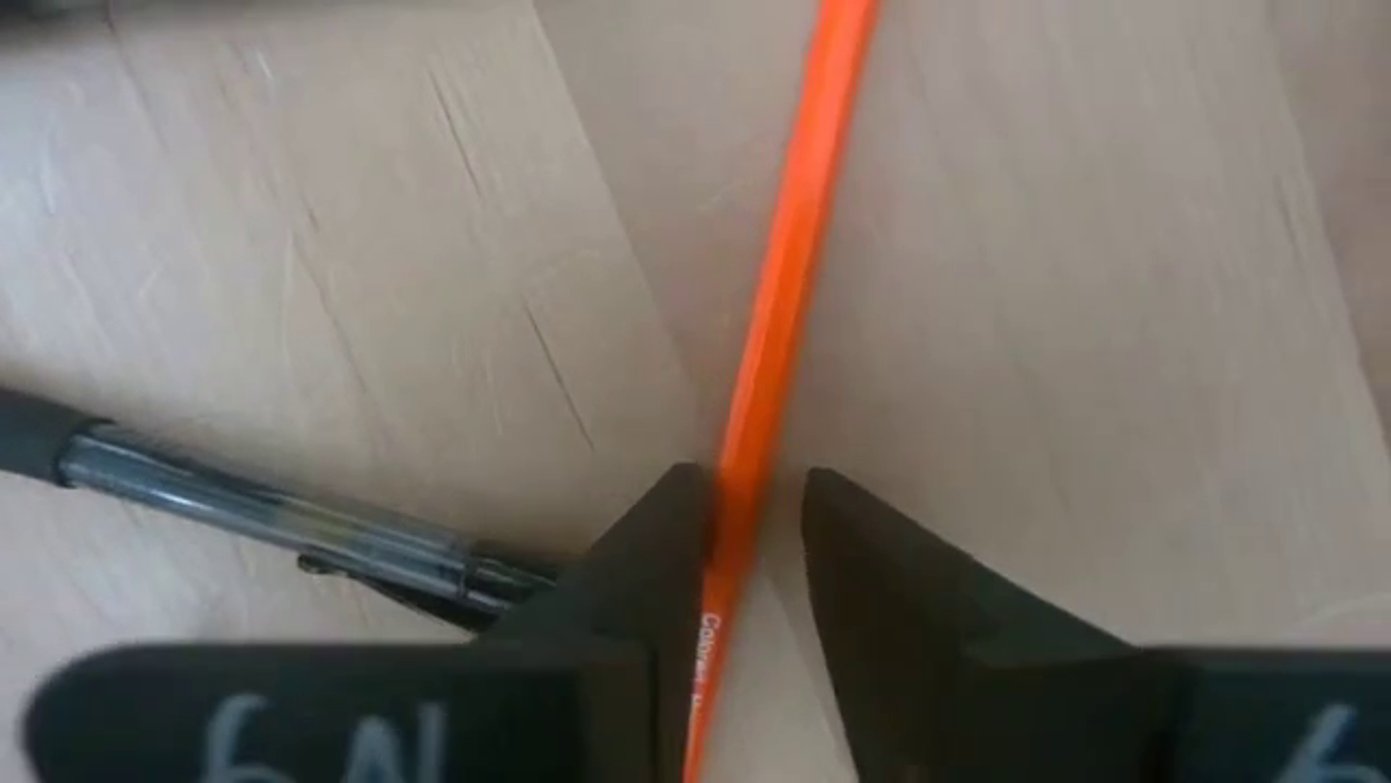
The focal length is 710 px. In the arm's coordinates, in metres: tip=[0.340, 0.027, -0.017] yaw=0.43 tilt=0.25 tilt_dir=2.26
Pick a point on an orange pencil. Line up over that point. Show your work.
Orange pencil: pixel (787, 286)
Spot straight below the gripper: (761, 511)
Offset right in the picture ~ 0.003 m
Offset up in the picture ~ 0.034 m
Picture right, in the arm's axes = (cos(yaw), sin(yaw)) = (cos(0.43), sin(0.43)) = (0.909, 0.417)
Picture up, in the arm's axes = (-sin(yaw), cos(yaw)) = (-0.417, 0.909)
Move = offset right * picture right + offset up * picture up = 0.003 * (0.909, 0.417) + 0.034 * (-0.417, 0.909) = (-0.011, 0.032) m
New position = tip + move = (0.340, 0.027) + (-0.011, 0.032) = (0.329, 0.059) m
Length of the move = sqrt((-0.011)**2 + 0.032**2) = 0.034 m
Lined up already (within 0.02 m)? 0.034 >= 0.02, so no
